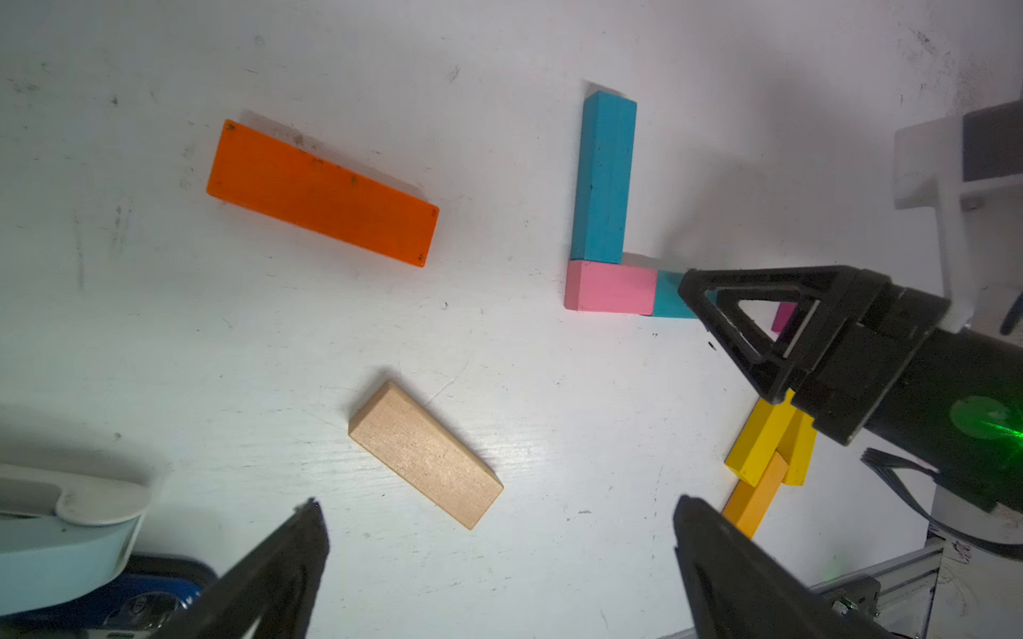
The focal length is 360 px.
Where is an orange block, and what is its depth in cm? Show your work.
Pixel: (264, 174)
Edge pixels: (311, 229), (335, 164)
Apparent size = √((335 - 311)² + (229 - 164)²) = 69 px
Physical size ≈ 2.9 cm
Depth = focal length · physical size / apparent size = 360 · 2.9 / 69 = 15.1 cm
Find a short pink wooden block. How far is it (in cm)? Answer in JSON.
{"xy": [602, 287], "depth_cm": 21.7}
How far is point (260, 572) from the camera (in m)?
0.071
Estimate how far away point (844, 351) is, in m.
0.160
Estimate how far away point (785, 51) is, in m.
0.279
